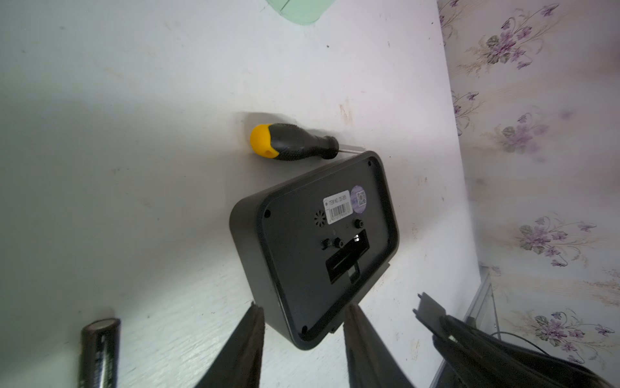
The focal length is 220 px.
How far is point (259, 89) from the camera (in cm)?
17.7
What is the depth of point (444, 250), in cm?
41.1
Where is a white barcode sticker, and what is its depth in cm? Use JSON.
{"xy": [336, 202], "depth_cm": 17.3}
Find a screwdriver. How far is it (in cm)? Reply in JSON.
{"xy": [283, 142], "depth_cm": 15.8}
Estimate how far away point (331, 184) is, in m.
0.170
